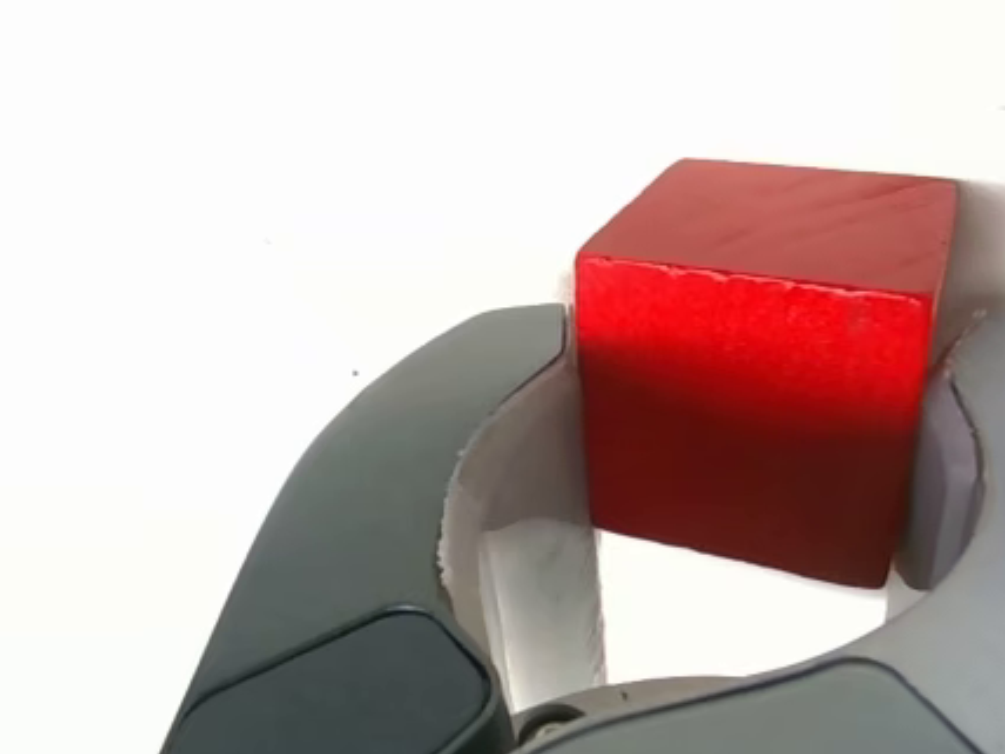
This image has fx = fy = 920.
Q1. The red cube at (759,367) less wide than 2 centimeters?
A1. no

